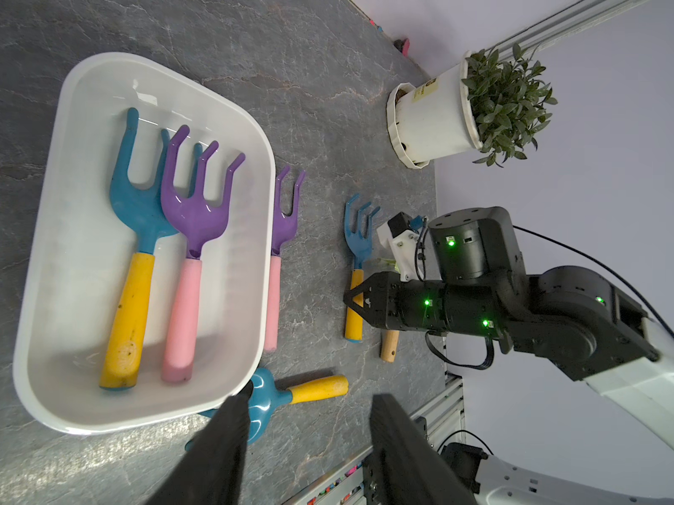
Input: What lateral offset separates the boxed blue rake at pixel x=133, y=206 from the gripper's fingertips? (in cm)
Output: 14.5 cm left or so.
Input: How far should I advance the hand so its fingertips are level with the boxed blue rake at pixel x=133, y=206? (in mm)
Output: 167 mm more.
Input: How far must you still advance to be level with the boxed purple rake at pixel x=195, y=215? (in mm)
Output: Around 189 mm forward.
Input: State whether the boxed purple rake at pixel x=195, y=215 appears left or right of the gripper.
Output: Left!
